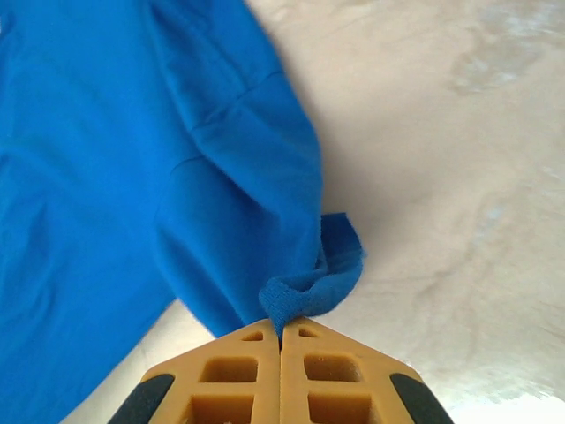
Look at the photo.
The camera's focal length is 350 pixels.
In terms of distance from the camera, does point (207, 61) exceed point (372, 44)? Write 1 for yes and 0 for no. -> 1
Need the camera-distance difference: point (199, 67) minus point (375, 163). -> 57 mm
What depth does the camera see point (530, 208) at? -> 155 mm
